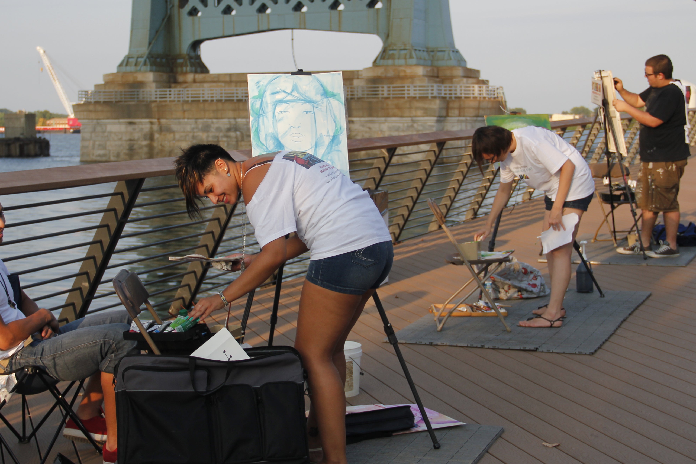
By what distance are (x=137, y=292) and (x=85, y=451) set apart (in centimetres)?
98

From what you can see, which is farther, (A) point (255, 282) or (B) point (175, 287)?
(B) point (175, 287)

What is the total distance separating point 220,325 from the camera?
5124 mm

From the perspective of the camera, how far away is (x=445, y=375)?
4.02m

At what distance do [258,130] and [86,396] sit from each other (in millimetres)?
2176

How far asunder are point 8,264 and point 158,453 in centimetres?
1256

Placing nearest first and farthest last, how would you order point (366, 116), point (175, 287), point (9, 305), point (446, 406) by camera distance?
point (9, 305) → point (446, 406) → point (175, 287) → point (366, 116)

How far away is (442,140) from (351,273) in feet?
16.4

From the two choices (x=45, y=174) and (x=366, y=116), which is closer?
(x=45, y=174)

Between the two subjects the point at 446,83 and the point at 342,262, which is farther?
the point at 446,83

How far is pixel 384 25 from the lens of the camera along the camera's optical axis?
44831mm

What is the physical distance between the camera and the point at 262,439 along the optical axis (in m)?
2.54

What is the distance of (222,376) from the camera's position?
2532 mm

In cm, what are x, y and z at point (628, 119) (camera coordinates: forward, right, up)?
(1611, 595, 239)

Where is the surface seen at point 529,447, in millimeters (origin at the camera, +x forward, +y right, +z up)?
(3125, 740, -874)

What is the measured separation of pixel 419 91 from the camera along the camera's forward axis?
37742mm

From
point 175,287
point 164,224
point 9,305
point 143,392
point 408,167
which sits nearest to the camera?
point 143,392

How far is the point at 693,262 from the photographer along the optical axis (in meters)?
6.84

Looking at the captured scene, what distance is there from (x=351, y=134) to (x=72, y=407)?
3492cm

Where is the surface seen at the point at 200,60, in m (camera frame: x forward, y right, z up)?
(50.72, -9.97, 11.65)

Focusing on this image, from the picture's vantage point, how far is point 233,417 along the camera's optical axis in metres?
2.52

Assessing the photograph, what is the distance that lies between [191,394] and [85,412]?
3.39ft

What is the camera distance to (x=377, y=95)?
38.4 meters
